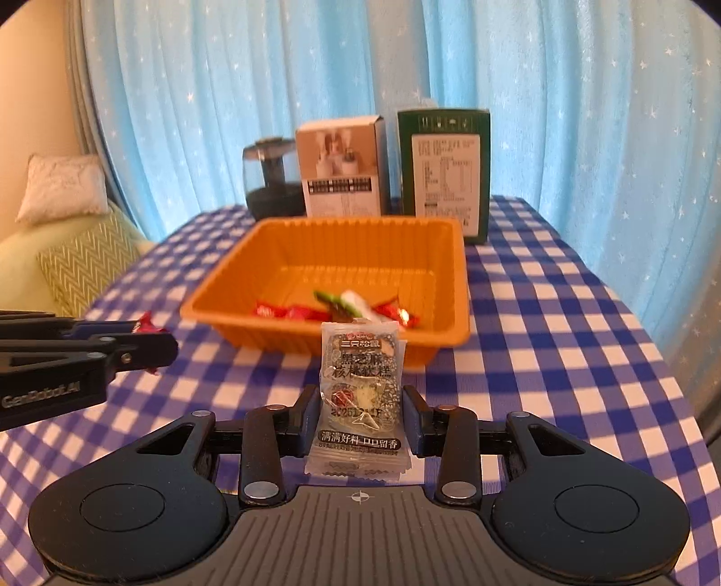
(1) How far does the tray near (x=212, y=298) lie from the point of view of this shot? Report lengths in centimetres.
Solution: 34.1
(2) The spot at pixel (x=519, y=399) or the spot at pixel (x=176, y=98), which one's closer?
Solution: spot at pixel (x=519, y=399)
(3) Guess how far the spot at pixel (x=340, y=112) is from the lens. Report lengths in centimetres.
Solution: 76.5
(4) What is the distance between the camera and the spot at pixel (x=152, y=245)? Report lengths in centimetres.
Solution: 115.5
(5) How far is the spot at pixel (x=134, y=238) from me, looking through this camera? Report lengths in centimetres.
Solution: 116.9
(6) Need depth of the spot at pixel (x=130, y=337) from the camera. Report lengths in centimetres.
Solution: 13.5
